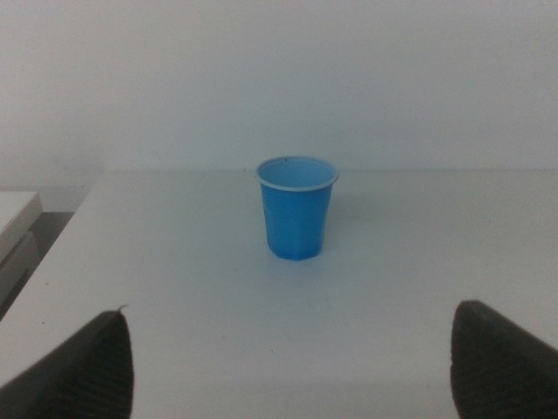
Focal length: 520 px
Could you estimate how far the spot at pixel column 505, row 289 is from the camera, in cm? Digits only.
42.4
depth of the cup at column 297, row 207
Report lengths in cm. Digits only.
43.0
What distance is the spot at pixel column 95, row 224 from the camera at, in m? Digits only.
0.533
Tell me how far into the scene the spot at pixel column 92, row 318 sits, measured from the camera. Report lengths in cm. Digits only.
39.6
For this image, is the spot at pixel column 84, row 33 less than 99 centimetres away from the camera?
yes
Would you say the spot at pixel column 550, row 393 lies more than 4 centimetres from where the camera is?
yes
